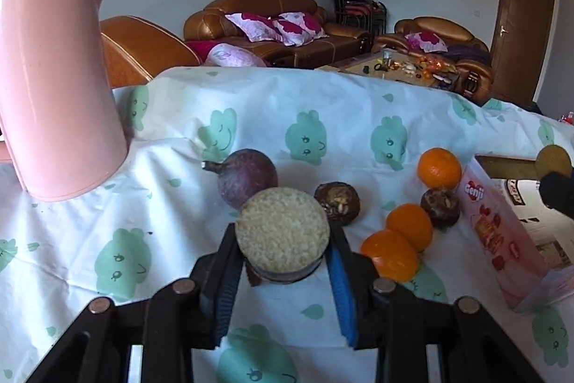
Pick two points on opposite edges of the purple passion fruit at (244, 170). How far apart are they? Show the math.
True span ≈ 4.4 cm
Edges: (218, 188), (267, 157)
Span in the image = √((267 − 218)² + (188 − 157)²) = 58 px
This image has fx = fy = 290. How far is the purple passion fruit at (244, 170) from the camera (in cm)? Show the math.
Depth = focal length × true span / span in the image = 290 × 4.4 / 58 = 22.0 cm
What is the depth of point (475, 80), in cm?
264.0
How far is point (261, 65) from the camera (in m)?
1.35
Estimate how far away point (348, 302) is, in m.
0.07
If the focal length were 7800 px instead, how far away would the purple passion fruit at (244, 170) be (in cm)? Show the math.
Depth = focal length × true span / span in the image = 7800 × 4.4 / 58 = 591.7 cm
